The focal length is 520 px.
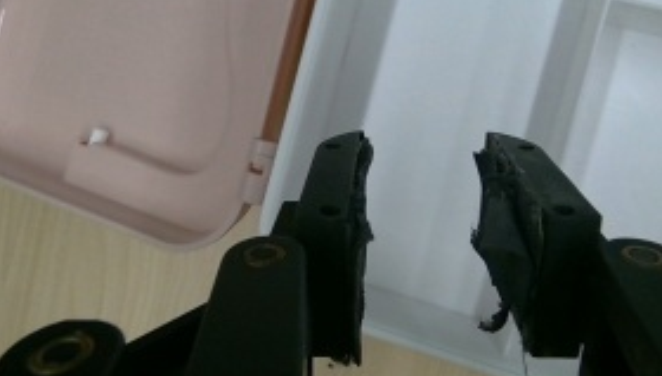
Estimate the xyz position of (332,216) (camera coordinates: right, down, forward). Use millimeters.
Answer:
(0, 5, 84)

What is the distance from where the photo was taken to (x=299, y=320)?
2.48 inches

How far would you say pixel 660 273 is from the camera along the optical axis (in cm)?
6.2

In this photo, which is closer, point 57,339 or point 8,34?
point 57,339

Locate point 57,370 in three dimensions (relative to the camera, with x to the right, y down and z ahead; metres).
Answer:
(-0.030, 0.020, 0.061)

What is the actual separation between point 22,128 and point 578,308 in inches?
9.88

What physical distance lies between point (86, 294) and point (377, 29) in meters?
0.26

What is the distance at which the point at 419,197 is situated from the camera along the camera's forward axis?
0.612ft

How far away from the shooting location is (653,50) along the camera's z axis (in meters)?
0.16

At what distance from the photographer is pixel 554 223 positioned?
70 millimetres

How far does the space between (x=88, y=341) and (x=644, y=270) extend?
0.224 ft

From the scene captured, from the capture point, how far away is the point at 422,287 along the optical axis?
19.2 centimetres

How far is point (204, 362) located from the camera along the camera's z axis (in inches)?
2.29

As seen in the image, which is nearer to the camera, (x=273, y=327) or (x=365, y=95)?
(x=273, y=327)

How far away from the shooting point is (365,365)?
293mm

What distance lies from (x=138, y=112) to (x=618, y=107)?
194 millimetres

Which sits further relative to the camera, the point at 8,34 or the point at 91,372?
the point at 8,34
